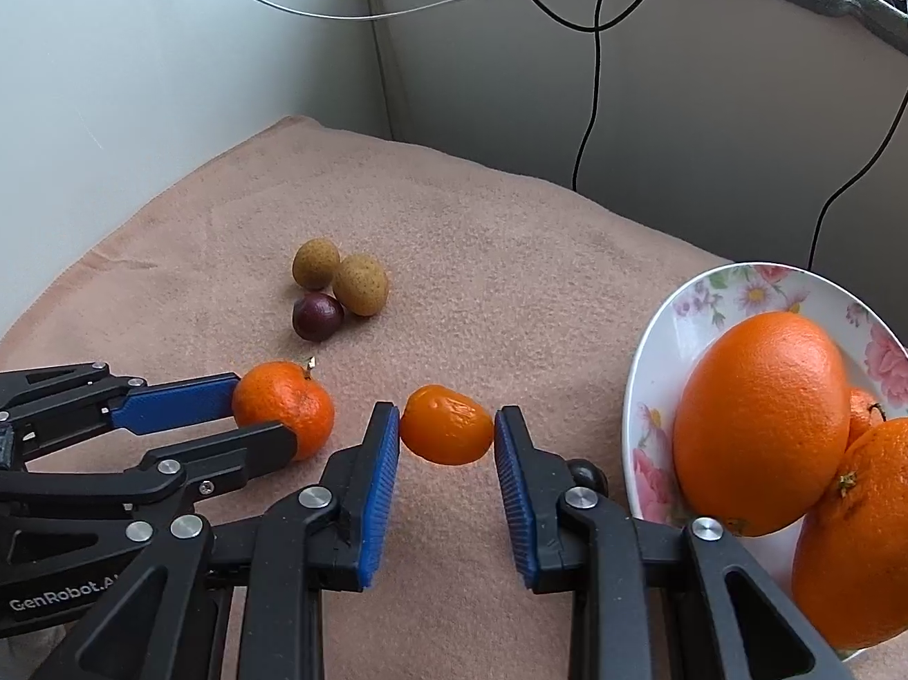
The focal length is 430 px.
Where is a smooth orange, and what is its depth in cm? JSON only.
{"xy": [445, 426], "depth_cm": 11.5}
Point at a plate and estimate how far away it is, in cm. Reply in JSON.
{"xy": [733, 292], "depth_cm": 15.8}
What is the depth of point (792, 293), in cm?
15.3
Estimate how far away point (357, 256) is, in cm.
20.2
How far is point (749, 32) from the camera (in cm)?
20.0
